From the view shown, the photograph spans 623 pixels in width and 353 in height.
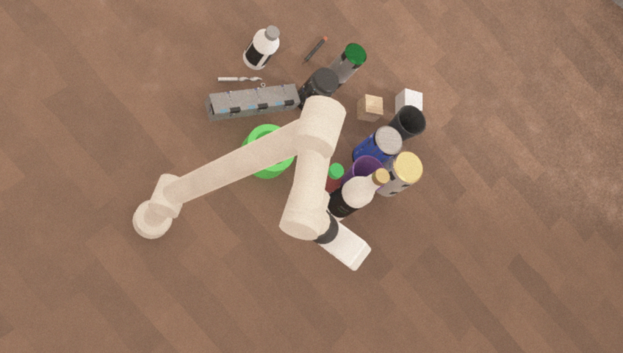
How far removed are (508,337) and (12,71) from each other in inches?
47.38

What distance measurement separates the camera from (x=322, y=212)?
0.89 metres

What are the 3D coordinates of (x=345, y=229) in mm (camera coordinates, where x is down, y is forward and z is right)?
(78, 1010, 51)

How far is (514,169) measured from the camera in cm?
173.8

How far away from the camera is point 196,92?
1.45m

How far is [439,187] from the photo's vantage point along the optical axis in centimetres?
162.4

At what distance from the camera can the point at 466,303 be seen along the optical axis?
1547 mm

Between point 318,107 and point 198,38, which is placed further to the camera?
point 198,38

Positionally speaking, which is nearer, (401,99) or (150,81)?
(150,81)

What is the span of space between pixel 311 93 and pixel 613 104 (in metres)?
1.01

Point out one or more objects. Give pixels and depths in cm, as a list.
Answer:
- bottle [355,193]: 134.1 cm
- cube [369,108]: 156.2 cm
- can [348,62]: 147.9 cm

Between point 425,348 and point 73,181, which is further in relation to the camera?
point 425,348

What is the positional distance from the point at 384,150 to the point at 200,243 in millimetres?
430

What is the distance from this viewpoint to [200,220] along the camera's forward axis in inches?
53.49

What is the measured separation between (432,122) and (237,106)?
1.701ft

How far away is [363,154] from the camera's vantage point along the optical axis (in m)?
1.50

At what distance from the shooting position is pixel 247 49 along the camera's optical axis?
1.50 metres

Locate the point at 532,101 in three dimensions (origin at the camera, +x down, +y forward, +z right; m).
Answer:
(-0.202, 1.843, 0.599)
